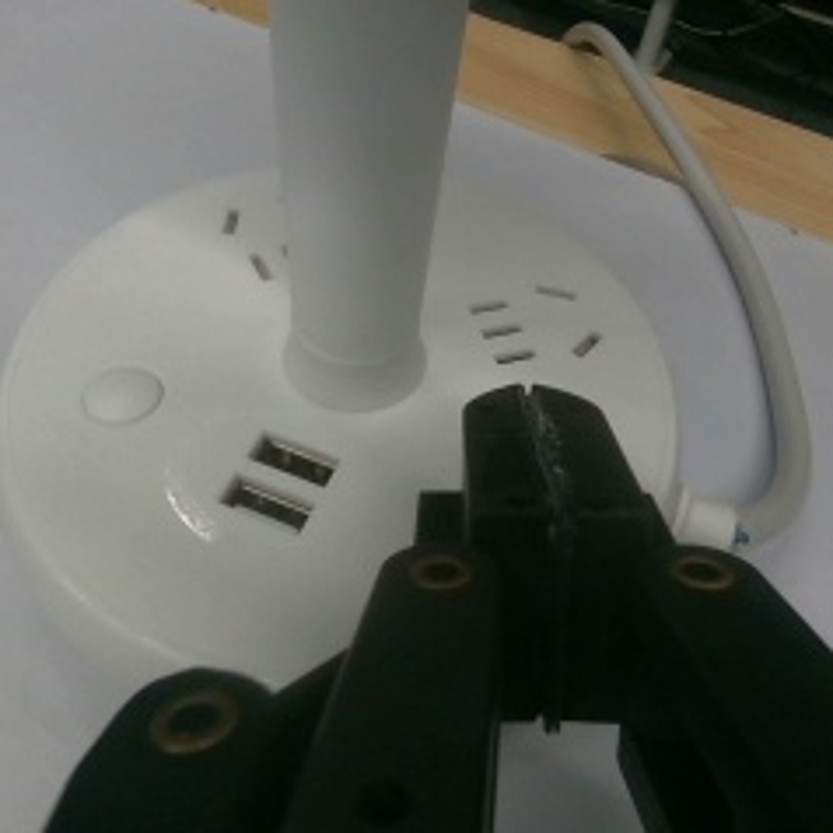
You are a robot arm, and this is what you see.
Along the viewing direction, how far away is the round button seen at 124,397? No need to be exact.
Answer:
5 inches
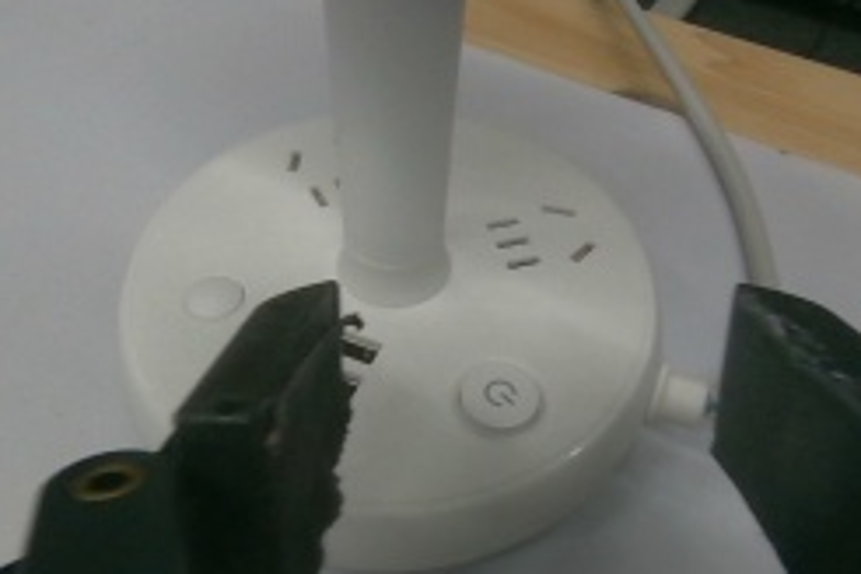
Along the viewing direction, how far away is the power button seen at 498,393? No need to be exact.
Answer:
6 inches
